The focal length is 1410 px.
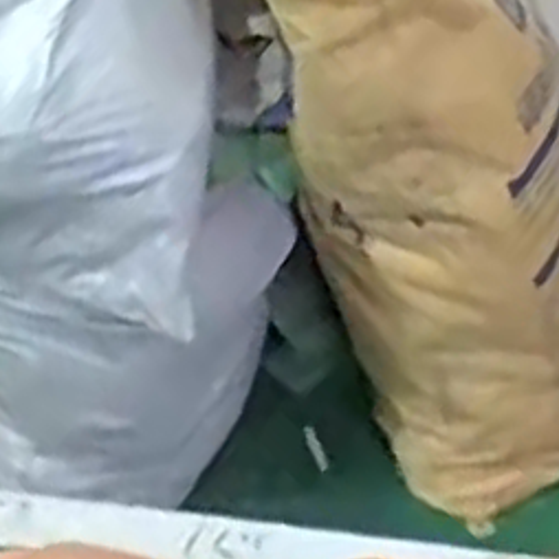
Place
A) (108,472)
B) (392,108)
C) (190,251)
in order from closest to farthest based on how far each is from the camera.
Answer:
1. (392,108)
2. (190,251)
3. (108,472)

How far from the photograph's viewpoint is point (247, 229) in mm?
1617

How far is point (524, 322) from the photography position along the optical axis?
5.123 ft

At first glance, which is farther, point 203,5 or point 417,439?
point 417,439

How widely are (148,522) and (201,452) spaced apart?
3.748 feet

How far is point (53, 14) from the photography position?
1.33m

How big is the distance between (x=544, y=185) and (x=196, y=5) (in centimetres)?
42.2

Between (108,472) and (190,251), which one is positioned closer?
(190,251)

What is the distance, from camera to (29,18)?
52.13 inches

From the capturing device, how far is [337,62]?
4.186 feet

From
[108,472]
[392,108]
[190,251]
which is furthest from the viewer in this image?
[108,472]

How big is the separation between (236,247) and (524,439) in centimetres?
42.7

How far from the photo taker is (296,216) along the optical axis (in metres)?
1.67

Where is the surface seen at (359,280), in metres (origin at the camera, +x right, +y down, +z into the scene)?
(0.090, 0.001, 1.588)

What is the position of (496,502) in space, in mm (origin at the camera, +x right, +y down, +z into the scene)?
(260, 266, 1721)

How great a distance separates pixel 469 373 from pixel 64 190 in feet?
1.75

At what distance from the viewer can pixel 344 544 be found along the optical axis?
484 millimetres

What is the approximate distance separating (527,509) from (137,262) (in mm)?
635

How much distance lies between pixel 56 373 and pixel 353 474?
0.48 meters

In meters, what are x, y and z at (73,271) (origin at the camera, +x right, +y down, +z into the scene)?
(-0.211, -0.008, 1.458)

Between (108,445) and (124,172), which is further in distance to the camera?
(108,445)

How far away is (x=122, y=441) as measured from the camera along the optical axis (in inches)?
61.69

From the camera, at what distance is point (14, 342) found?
1559mm
